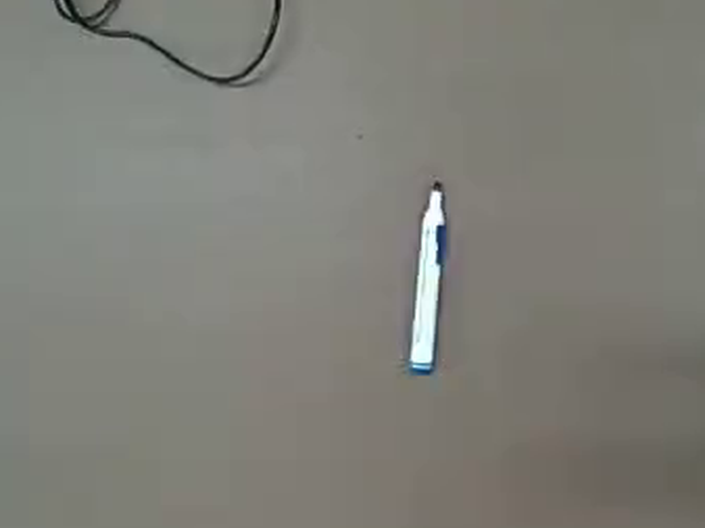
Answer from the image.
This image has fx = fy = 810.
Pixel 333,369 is 0.0 cm above the table.
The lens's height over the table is 58.6 cm.
